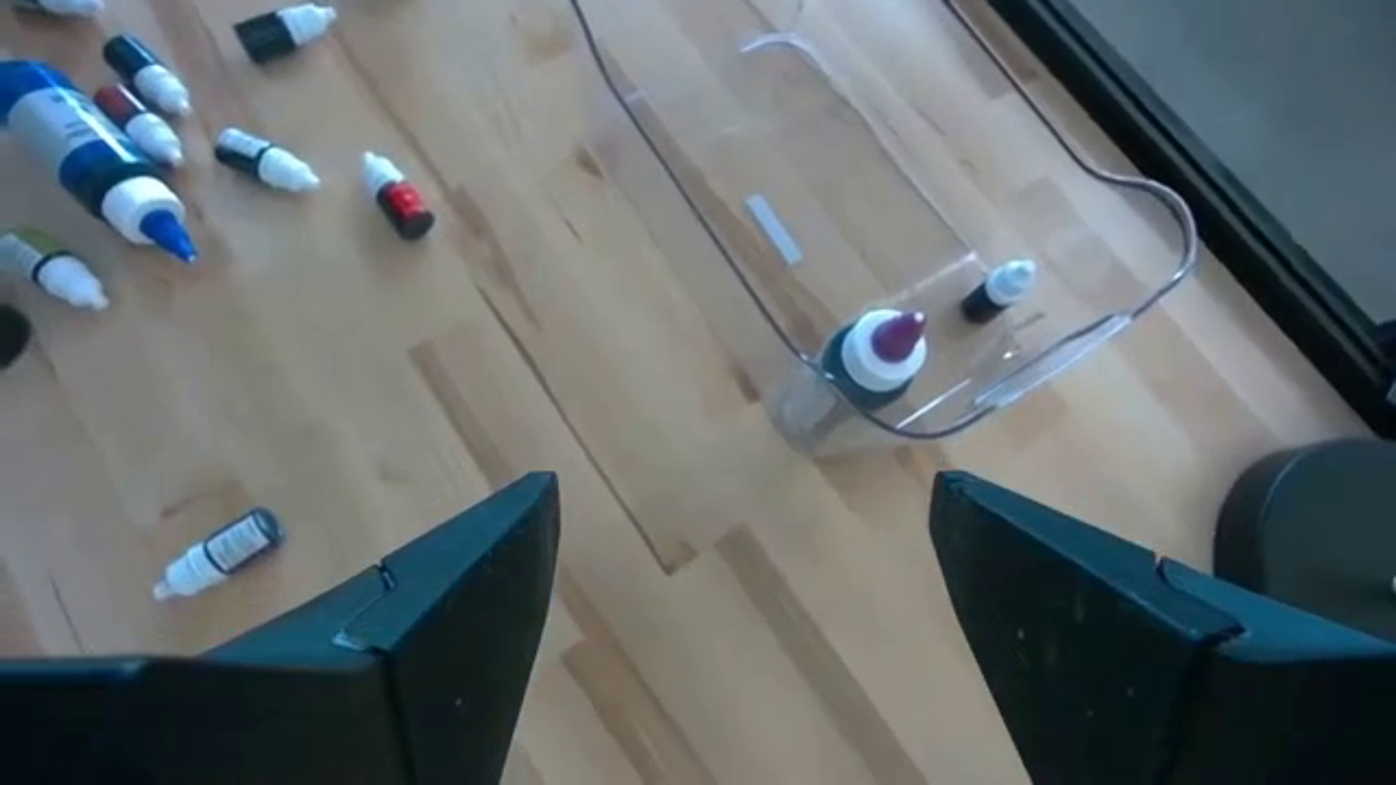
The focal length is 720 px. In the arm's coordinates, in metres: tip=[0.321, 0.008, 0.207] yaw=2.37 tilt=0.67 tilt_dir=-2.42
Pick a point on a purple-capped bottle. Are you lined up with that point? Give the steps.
Purple-capped bottle: pixel (877, 347)
Going straight down, the gripper lands at: (688, 583)
Error right in the picture: about 0.060 m
Error up in the picture: about 0.076 m
Picture right, in the arm's axes = (cos(yaw), sin(yaw)) = (cos(2.37), sin(2.37)) = (-0.717, 0.697)
Picture up, in the arm's axes = (-sin(yaw), cos(yaw)) = (-0.697, -0.717)
Move = error right * picture right + error up * picture up = 0.060 * (-0.717, 0.697) + 0.076 * (-0.697, -0.717) = (-0.096, -0.013) m
New position = tip + move = (0.321, 0.008) + (-0.096, -0.013) = (0.225, -0.005) m
Distance to move = sqrt((-0.096)^2 + (-0.013)^2) = 0.097 m
Lined up (within 0.02 m)? 0.097 >= 0.02, so no
